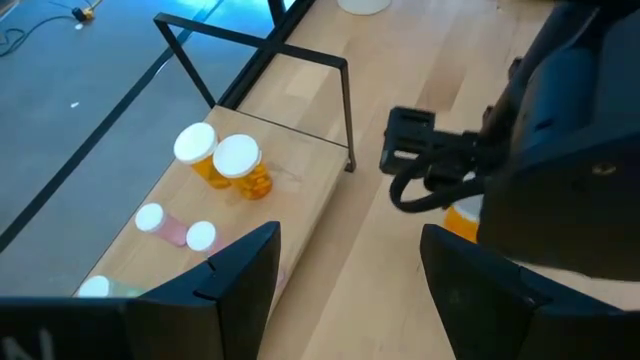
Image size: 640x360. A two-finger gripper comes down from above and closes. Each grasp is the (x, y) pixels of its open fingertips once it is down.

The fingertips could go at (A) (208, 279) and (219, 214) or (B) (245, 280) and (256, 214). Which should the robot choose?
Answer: A

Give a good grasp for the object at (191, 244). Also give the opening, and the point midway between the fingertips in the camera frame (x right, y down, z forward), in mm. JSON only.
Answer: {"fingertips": [[198, 267], [230, 224]], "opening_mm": 49, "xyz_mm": [-103, 59, 308]}

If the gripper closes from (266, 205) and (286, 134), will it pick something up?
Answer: No

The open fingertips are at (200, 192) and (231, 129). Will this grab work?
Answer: Yes

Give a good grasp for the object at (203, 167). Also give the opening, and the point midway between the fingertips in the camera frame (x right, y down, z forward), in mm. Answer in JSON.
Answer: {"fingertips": [[204, 187], [230, 133]], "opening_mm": 68, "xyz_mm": [-110, -25, 342]}

